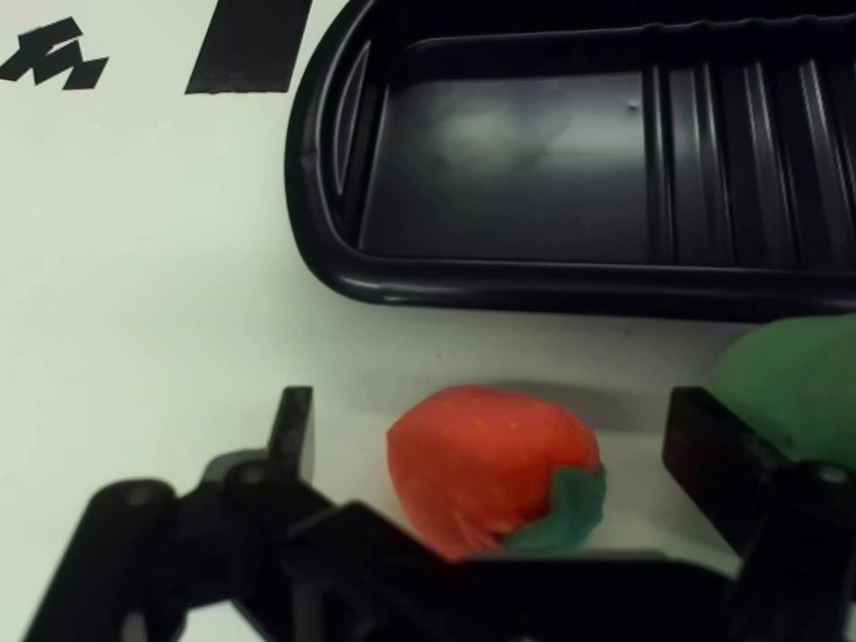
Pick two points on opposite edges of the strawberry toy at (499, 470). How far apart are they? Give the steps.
Real span: about 5.4 cm
Edge pixels: (388, 476), (602, 465)
Span in the image = sqrt((602 - 388)^2 + (476 - 465)^2) = 214 px
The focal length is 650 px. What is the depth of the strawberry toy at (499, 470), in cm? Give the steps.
Distance from the camera = focal length * real span / span in the image = 650 * 5.4 / 214 = 16.4 cm
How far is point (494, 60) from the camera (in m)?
0.261
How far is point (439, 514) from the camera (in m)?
0.158
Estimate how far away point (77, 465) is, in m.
0.223
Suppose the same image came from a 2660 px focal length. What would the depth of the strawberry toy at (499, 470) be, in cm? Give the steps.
Distance from the camera = focal length * real span / span in the image = 2660 * 5.4 / 214 = 67.1 cm
